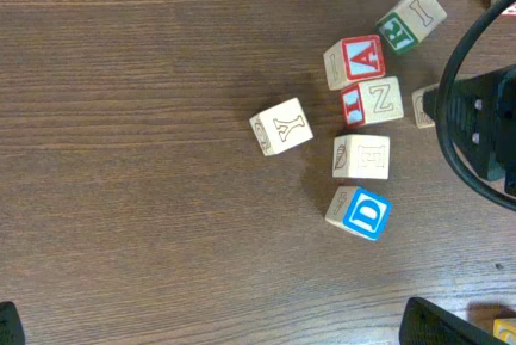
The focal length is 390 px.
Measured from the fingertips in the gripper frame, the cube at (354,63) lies 0.099 m right, 0.029 m up and 0.211 m forward.
